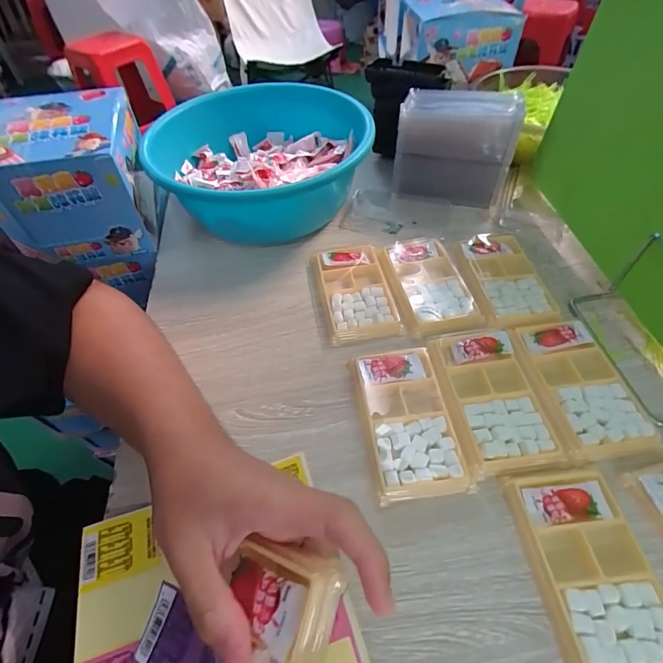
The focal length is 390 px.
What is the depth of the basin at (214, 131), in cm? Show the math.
Endpoints: (139, 147), (372, 147)
Actual size ≈ 31.1 cm
Apparent size = 372 - 139 = 233 px
Depth = focal length * actual size / apparent size = 390 * 31.1 / 233 = 52.1 cm
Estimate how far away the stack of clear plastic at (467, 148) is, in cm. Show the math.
Endpoints: (396, 148), (516, 148)
Actual size ≈ 16.2 cm
Apparent size = 516 - 396 = 120 px
Depth = focal length * actual size / apparent size = 390 * 16.2 / 120 = 52.6 cm
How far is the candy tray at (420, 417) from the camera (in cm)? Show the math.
Endpoints: (394, 350), (428, 497)
Actual size ≈ 13.3 cm
Apparent size = sqrt((428 - 394)^2 + (497 - 350)^2) = 151 px
Depth = focal length * actual size / apparent size = 390 * 13.3 / 151 = 34.4 cm
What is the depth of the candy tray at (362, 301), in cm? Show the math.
Endpoints: (346, 247), (366, 339)
Actual size ≈ 10.7 cm
Apparent size = sqrt((366 - 346)^2 + (339 - 247)^2) = 94 px
Depth = focal length * actual size / apparent size = 390 * 10.7 / 94 = 44.4 cm
